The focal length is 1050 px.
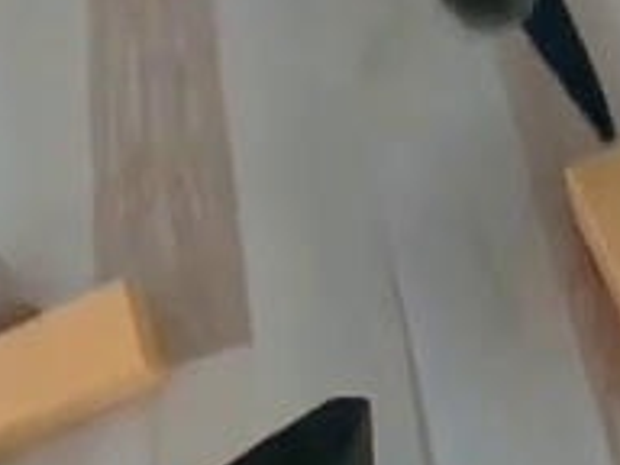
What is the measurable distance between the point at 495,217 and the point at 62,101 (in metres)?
0.159

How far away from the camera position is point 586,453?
0.252m

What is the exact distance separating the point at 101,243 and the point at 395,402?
111 mm

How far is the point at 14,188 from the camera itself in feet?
1.177

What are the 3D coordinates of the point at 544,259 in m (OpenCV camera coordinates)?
(0.065, 0.008, 0.282)

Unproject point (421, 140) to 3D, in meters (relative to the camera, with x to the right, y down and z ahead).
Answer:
(0.035, -0.028, 0.315)

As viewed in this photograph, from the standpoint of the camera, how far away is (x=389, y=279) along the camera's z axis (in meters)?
0.295

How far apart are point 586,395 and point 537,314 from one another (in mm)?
27

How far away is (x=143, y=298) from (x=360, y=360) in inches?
2.82

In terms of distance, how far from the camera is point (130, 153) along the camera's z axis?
0.350m

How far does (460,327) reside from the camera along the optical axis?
281 mm

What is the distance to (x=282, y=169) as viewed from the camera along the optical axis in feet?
1.073

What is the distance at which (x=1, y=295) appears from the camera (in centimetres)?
32.1

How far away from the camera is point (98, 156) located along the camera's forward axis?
0.353 metres

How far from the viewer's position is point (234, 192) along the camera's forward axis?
12.95 inches

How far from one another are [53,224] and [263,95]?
77 millimetres

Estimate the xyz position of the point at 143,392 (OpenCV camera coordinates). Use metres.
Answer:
(-0.045, 0.045, 0.304)
